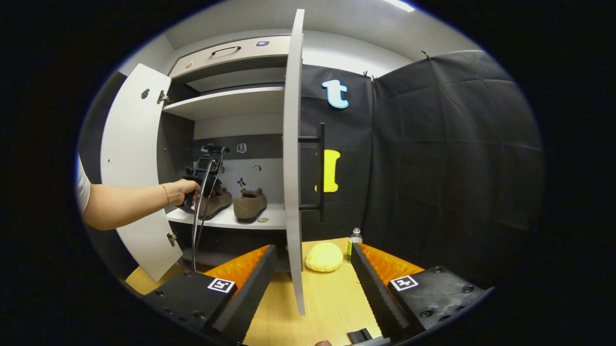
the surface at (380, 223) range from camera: 112 centimetres
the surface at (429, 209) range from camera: 69 centimetres
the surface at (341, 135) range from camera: 116 centimetres
